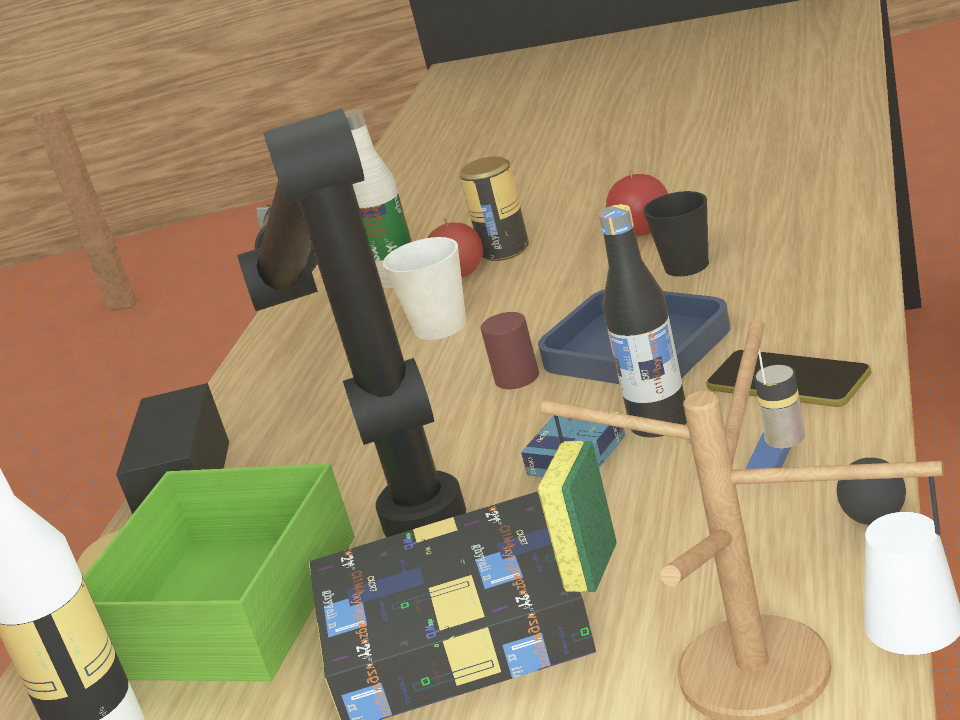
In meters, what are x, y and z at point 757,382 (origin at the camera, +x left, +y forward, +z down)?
(-0.224, 1.206, 0.018)

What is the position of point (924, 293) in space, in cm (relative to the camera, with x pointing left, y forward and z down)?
(-86.8, 292.2, -13.0)

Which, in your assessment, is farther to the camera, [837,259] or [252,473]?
[837,259]

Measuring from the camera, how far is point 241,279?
384.2 cm

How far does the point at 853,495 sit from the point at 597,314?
540 mm

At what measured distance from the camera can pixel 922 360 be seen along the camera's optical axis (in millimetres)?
2706

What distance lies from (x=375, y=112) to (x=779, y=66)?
2.07 m

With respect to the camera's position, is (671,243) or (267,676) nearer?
(267,676)

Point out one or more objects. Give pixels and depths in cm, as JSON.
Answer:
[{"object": "phone", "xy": [811, 377], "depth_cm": 148.5}, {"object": "cup", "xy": [429, 286], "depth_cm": 173.9}]

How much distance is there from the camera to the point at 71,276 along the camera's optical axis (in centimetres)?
416.5

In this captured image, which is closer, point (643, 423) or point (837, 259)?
point (643, 423)

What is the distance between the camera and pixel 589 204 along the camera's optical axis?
2.04m

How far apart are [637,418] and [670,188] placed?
1.01 m

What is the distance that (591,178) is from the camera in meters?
2.12

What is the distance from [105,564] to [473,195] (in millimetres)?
749

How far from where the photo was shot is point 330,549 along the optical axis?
1.39 m

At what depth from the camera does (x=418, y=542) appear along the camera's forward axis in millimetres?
1303

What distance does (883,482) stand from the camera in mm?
1234
